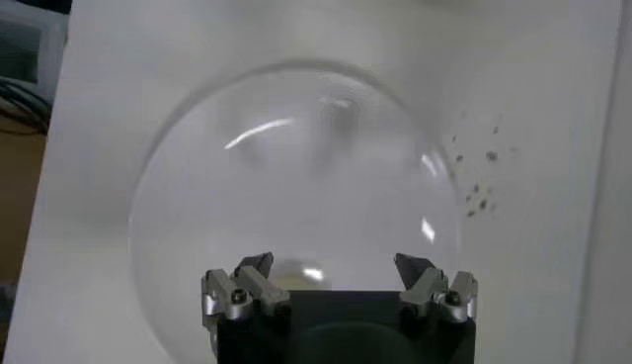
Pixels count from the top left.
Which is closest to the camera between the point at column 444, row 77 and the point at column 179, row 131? Between the point at column 444, row 77 and the point at column 179, row 131, the one that comes first in depth is the point at column 179, row 131.
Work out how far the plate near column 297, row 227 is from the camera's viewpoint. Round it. The range from the camera to the plate near column 297, row 227 is 13 inches.
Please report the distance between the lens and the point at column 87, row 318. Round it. Along the camera's viewing axis, the point at column 87, row 318 is 12 inches out.
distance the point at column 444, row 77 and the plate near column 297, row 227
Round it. Taking depth into account, the point at column 444, row 77 and the plate near column 297, row 227 are 9 inches apart.
